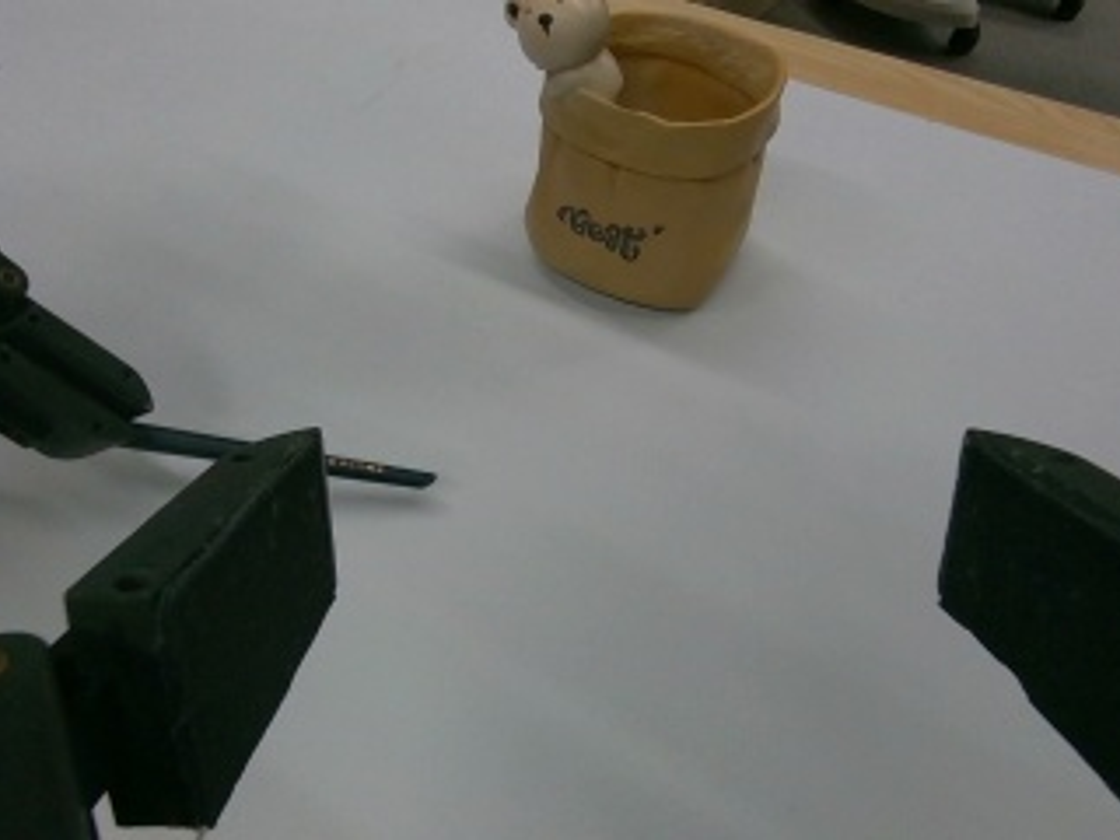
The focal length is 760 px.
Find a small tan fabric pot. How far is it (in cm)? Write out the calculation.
Location: (649, 155)
Edges: (544, 127), (753, 186)
Apparent span = sqrt((753 - 544)^2 + (186 - 127)^2) = 217 px
Real span ≈ 7.0 cm
Distance = focal length * real span / apparent span = 760 * 7.0 / 217 = 24.5 cm
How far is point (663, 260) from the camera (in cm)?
25.7
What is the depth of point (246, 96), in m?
0.37
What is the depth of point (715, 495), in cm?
23.1
